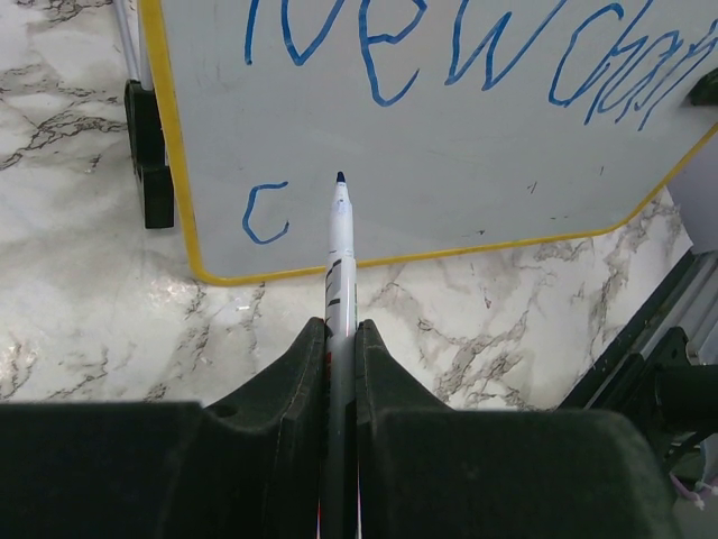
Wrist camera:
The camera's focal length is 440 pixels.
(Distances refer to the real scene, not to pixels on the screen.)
Prompt: Please give distance of the point at 269,103 from the point at 477,389. Answer in a sentence.
Response: The estimated distance from the point at 477,389 to the point at 269,103 is 0.246 metres.

Prompt: Please give distance of the point at 128,45 from the point at 427,100. Answer in a sentence.
Response: The estimated distance from the point at 427,100 to the point at 128,45 is 0.172 metres.

Prompt: Please give distance of the point at 406,142 from the point at 70,72. Answer in a sentence.
Response: The estimated distance from the point at 70,72 to the point at 406,142 is 0.174 metres.

